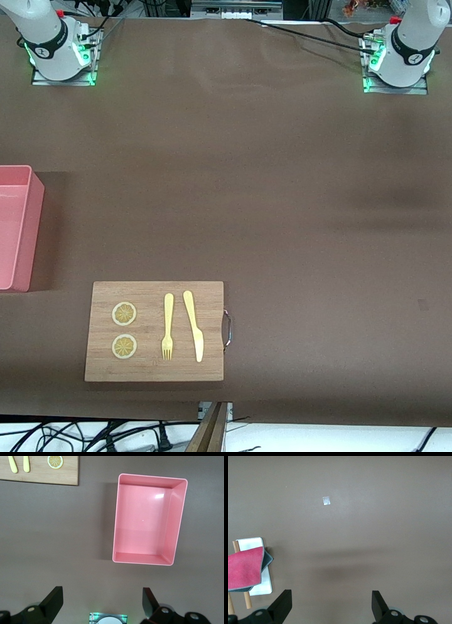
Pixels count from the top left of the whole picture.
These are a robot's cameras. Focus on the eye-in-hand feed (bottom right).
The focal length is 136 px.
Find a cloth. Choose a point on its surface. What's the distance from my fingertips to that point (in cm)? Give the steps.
Where the fingertips would meet: at (332, 592), depth ≈ 16.4 cm
Cloth: at (243, 569), depth ≈ 44.9 cm
Ahead = object depth - fingertip depth = 44.9 - 16.4 = 28.5 cm
Right of the fingertips ≈ -31.4 cm
Down from the fingertips ≈ 3.3 cm
Distance = √(ahead² + right² + down²) = √(28.5² + (-31.4)² + 3.3²) = 42.5 cm
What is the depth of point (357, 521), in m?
0.525
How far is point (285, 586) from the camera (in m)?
0.567
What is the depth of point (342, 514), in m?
0.522
